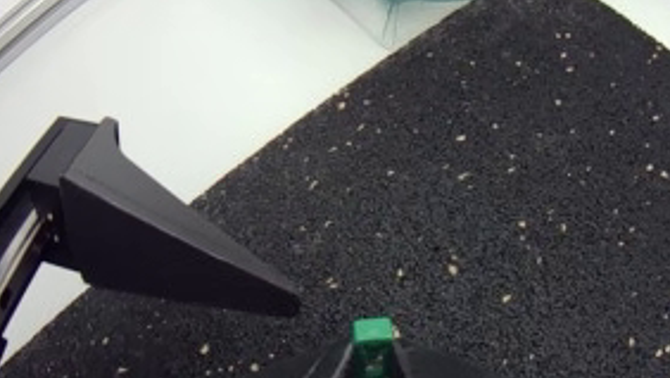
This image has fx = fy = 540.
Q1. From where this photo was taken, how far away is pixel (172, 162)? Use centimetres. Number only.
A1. 40.7

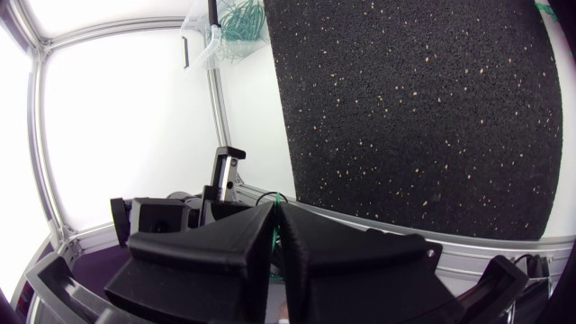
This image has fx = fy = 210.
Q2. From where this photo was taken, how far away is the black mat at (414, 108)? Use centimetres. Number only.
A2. 26.2

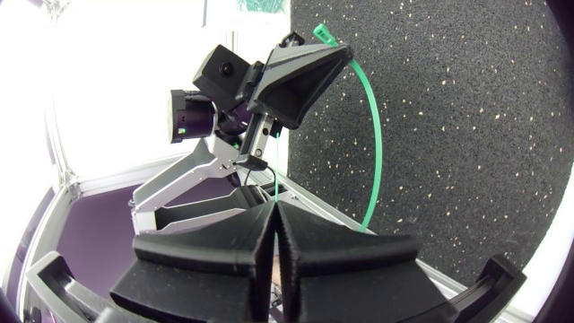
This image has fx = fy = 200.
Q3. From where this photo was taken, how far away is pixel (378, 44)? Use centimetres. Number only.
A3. 26.3

